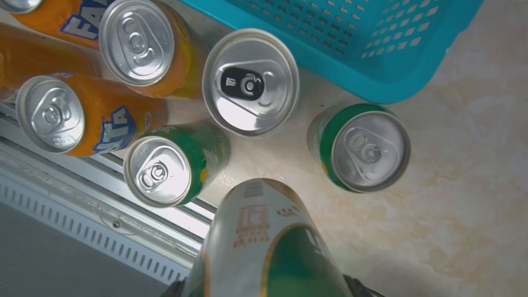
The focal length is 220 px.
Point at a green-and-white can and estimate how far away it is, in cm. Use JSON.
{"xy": [267, 289], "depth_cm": 6.5}
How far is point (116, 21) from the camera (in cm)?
15.0
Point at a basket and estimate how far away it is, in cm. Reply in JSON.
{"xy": [367, 13], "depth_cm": 23.3}
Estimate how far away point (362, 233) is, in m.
0.285
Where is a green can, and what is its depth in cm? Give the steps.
Location: (175, 160)
Opposite edges: (169, 126), (186, 202)
Size in the image = √((186 − 169)² + (202 − 126)²) = 78 px
True size ≈ 5.9 cm
Distance from the camera = focal length × true size / size in the image = 220 × 5.9 / 78 = 16.6 cm
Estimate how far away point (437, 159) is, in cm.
26.0
